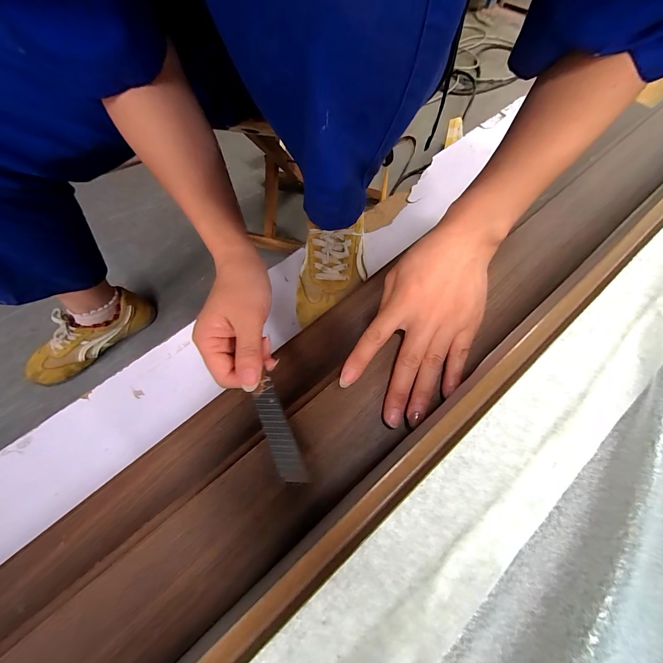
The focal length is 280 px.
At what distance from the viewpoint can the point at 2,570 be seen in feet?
0.79

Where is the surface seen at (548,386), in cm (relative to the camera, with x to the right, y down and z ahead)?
(10.4, 2.6, 13.5)

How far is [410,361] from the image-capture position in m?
0.21

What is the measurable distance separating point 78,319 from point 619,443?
0.71 metres

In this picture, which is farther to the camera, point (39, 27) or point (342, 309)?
point (342, 309)

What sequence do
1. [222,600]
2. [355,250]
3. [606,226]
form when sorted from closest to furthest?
[222,600], [606,226], [355,250]

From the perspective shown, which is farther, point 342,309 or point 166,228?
point 166,228

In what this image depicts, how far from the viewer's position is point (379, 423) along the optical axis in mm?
212

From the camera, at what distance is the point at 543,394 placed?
0.13 m

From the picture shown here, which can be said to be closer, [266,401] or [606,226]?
[266,401]

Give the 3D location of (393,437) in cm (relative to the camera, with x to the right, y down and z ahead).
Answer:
(4.5, 7.8, 20.8)

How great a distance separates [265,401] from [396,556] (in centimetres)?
13.1

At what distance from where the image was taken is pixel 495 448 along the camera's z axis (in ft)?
0.41

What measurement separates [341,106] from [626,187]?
1.150 feet

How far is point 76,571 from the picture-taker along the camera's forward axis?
24.3cm

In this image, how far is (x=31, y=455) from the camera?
35.7cm

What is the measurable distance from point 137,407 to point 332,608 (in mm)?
382

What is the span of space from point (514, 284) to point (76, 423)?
1.783ft

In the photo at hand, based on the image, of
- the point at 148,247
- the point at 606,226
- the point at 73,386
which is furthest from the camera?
the point at 148,247

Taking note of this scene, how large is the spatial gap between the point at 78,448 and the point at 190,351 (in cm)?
17.7

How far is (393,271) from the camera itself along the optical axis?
0.25m

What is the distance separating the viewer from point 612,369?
0.14 metres

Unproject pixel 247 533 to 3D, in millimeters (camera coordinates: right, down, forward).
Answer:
(-54, 131, 183)
